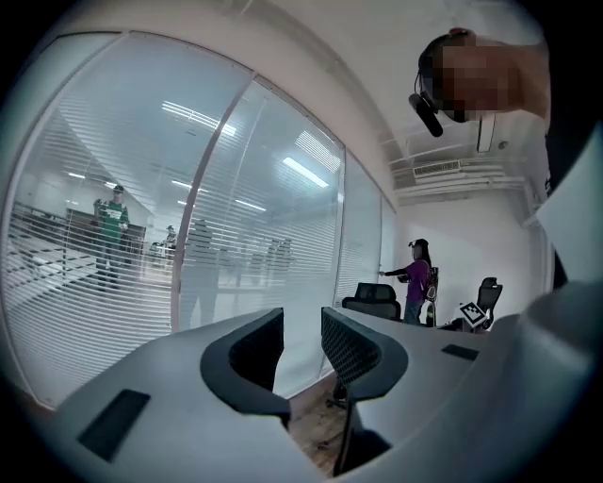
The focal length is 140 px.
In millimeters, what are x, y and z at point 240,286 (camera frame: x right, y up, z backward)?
(-269, -209, -589)

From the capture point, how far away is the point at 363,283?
41.44 inches

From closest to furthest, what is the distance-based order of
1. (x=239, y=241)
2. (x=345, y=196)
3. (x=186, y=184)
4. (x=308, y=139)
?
(x=186, y=184), (x=239, y=241), (x=308, y=139), (x=345, y=196)

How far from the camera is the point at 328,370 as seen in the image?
1.043 m

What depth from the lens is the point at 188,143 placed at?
0.392 m

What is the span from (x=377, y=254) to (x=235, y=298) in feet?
5.462

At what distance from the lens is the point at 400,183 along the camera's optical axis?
2434 millimetres

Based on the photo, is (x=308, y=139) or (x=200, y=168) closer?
(x=200, y=168)

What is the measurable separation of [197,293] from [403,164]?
343.5cm

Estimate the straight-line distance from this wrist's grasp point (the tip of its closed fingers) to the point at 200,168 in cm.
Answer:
59.0

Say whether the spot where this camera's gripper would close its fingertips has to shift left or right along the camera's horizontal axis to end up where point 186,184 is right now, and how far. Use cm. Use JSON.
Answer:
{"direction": "left", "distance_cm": 41.3}

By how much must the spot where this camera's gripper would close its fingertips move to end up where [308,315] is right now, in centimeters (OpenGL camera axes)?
(4.1, -45.5, -77.3)

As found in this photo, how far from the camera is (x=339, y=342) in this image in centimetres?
8.8

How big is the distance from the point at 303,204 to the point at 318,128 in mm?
617

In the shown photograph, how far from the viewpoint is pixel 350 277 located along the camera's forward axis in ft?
3.981

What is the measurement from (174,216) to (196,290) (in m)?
0.284

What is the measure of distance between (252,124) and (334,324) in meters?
0.813

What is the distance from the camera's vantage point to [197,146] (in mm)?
414

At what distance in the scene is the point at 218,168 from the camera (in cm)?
48.9

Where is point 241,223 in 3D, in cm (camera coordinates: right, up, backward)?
(-25.6, 7.0, -58.4)

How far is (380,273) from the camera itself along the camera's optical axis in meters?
1.756

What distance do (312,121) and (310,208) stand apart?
639 millimetres

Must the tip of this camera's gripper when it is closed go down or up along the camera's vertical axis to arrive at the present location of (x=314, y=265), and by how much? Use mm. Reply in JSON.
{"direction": "down", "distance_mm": 116}

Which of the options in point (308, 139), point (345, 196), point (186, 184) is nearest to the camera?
point (186, 184)

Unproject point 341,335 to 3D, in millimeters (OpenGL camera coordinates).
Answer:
(28, -67, -86)

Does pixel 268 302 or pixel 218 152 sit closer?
pixel 218 152

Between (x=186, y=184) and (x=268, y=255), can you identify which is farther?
(x=268, y=255)
